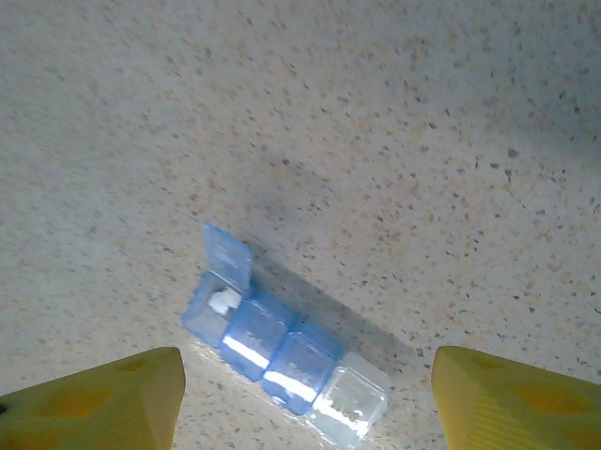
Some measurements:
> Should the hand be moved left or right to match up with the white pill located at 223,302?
Left
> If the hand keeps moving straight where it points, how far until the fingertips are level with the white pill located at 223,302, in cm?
9.0 cm
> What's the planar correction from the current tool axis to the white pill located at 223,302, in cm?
Left: 4.3 cm, down: 4.9 cm
